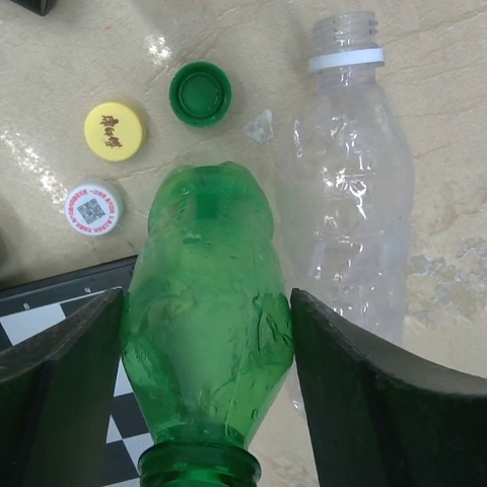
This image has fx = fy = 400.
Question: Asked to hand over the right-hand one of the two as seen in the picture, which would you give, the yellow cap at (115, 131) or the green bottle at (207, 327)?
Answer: the green bottle

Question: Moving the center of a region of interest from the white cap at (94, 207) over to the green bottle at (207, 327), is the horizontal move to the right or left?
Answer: right

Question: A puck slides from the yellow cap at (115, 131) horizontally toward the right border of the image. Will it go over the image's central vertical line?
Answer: yes

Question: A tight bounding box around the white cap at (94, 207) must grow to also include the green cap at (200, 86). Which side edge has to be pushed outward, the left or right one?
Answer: right

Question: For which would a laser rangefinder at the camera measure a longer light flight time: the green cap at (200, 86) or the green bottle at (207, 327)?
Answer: the green cap

